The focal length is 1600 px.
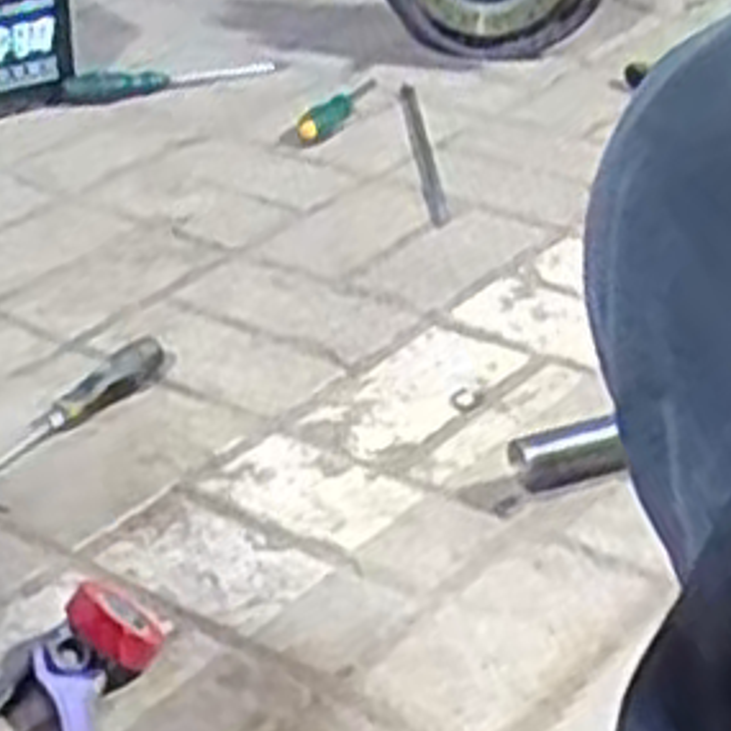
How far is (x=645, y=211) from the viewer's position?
1.286 ft

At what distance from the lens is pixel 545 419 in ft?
3.509

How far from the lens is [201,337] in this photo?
115.7cm

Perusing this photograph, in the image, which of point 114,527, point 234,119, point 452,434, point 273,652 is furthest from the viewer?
point 234,119

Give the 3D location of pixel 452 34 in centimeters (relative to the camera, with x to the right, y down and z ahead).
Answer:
(8.6, -32.9, 161.9)

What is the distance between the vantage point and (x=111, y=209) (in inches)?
53.19

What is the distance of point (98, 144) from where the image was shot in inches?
57.92

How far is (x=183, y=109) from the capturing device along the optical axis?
1.559 metres

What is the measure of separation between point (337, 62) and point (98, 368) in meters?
0.671

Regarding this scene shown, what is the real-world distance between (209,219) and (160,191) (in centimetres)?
7.1

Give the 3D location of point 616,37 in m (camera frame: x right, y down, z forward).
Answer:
(0.266, -0.349, 1.741)

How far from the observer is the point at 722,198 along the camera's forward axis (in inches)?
14.93

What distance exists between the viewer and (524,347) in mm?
1149

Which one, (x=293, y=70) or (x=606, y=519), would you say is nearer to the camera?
(x=606, y=519)

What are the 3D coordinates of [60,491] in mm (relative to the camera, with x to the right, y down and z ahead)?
(-192, 79, 993)

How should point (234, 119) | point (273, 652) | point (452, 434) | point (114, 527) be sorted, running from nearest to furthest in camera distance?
point (273, 652) → point (114, 527) → point (452, 434) → point (234, 119)

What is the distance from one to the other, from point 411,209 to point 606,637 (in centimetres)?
55.4

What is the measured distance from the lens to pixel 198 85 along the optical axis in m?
1.623

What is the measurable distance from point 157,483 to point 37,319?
0.243m

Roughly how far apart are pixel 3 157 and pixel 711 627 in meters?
1.194

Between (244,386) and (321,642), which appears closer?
(321,642)

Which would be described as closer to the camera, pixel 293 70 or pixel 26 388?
pixel 26 388

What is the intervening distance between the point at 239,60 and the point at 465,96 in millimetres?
260
